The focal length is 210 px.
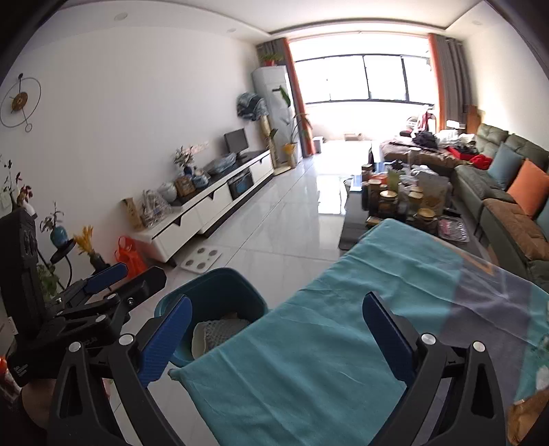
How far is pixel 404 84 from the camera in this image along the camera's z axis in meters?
3.141

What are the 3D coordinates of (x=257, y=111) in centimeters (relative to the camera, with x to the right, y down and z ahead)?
(-28.0, -186.3, 271.3)

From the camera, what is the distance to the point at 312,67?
368.9 centimetres

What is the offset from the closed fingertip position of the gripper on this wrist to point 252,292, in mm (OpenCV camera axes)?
(-45, 66, 254)

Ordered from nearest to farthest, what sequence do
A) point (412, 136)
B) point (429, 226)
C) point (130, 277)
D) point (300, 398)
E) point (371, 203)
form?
1. point (300, 398)
2. point (429, 226)
3. point (371, 203)
4. point (130, 277)
5. point (412, 136)

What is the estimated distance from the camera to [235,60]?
7.703 feet

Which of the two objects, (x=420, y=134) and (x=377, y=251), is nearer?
(x=377, y=251)

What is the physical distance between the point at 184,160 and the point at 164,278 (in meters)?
2.088

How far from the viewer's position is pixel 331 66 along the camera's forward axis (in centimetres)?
356.2

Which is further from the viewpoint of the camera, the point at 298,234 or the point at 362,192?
the point at 298,234

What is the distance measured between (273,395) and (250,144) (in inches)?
127.17

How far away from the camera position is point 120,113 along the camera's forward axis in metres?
1.186

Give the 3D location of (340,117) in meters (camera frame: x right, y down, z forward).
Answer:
(1.523, -2.843, 4.226)

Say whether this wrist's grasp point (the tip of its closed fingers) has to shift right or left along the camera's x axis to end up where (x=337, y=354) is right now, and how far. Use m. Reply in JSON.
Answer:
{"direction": "right", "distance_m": 0.067}

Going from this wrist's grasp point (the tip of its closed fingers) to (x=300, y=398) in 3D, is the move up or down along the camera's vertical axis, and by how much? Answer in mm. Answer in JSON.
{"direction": "down", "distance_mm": 127}

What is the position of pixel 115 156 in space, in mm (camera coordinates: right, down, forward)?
(-1323, -666, 1253)

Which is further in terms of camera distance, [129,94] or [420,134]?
[420,134]

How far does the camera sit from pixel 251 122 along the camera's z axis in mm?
2928

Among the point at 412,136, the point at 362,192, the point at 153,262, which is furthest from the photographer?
the point at 412,136

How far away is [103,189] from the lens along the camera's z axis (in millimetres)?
1212

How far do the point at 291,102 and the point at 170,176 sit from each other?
235.2 cm

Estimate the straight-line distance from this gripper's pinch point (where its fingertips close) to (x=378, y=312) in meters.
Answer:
0.063

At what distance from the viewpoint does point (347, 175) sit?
2.654 meters

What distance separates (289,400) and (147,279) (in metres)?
0.177

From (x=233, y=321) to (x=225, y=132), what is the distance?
103.59 inches

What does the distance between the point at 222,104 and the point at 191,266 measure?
212.5 centimetres

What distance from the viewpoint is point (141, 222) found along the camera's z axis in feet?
4.885
